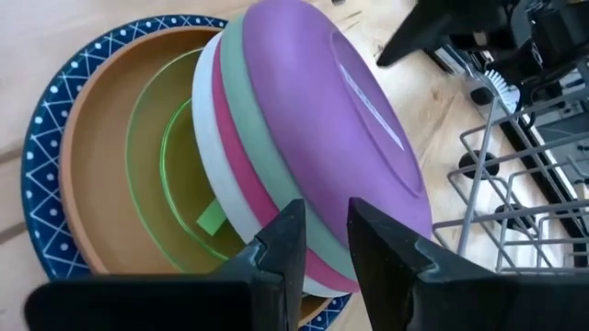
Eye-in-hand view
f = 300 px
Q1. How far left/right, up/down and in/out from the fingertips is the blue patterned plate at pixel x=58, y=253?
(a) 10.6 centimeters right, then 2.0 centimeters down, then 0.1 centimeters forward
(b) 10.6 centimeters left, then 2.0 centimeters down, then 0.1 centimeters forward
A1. b

